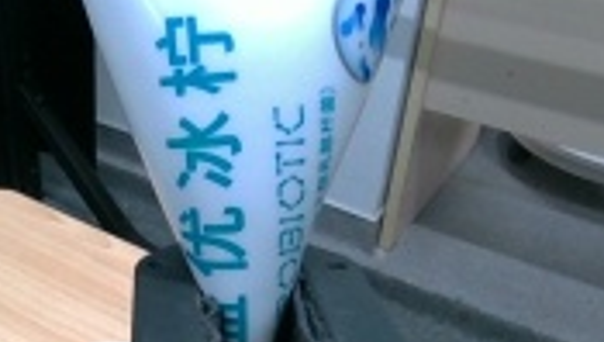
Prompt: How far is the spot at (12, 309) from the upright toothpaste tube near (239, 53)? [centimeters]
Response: 43 cm

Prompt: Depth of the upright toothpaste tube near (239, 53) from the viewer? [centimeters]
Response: 8 cm

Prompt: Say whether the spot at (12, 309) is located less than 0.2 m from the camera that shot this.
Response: No

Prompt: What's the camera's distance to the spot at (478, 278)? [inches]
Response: 61 in

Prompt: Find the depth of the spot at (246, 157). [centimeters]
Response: 8 cm

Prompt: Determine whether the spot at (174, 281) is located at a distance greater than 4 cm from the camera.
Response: Yes

